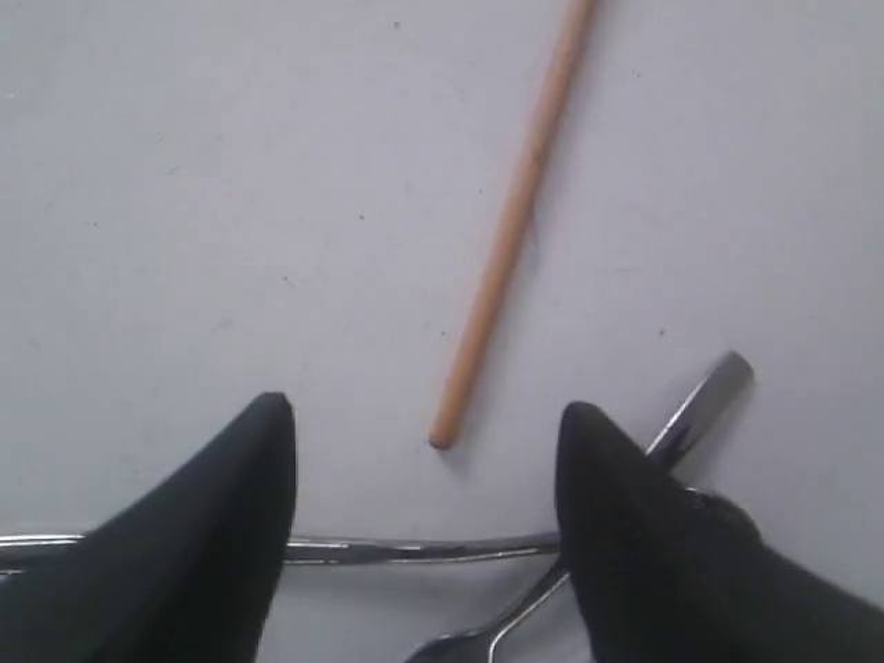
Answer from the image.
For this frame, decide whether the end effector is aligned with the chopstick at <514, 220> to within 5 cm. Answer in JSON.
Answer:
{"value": true}
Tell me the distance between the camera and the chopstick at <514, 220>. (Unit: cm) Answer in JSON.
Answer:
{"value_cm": 18.8}
